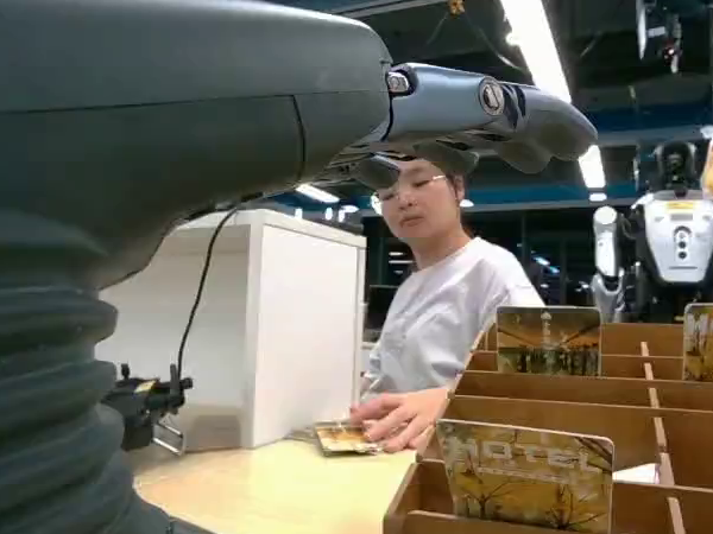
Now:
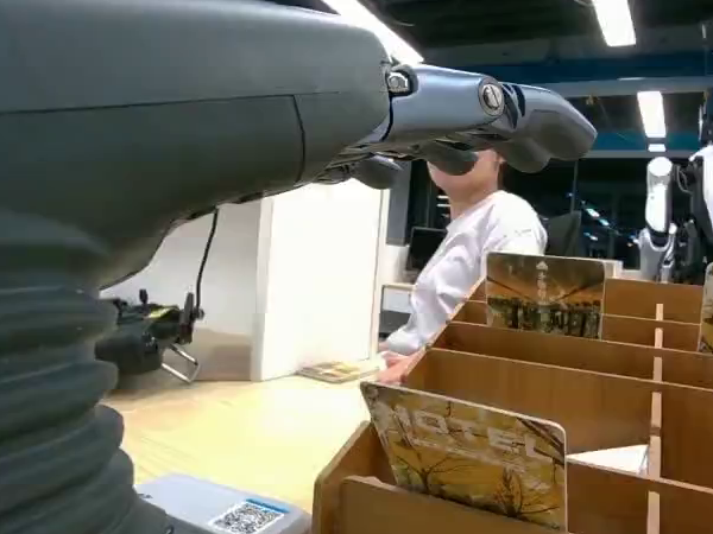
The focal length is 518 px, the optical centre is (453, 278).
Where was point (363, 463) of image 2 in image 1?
[414, 501]
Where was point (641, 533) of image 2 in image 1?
out of view
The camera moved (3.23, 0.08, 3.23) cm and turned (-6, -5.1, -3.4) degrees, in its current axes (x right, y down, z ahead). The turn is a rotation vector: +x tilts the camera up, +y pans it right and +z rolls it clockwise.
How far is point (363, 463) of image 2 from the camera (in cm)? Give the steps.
Same point in image 1: (414, 501)
Lens distortion: small
Corrected for the turn = (414, 501) rotated by (6, 5.1, 3.4) degrees = (450, 437)
Parallax in x = 450 - 363 = 87 px
Pixels from centre = 450 - 453 = -3 px
Depth = (focal length × move right - pixels from centre × move ahead) / parallax = (518 × 3.23 - (-3) × 3.23) / 87 = (1673.14 - (-9.69)) / 87 = 1682.83 / 87 = 19.3 cm
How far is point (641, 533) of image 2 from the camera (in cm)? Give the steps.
Same point in image 1: out of view, so can't triangulate
Estimated depth ≈ 15.8 cm
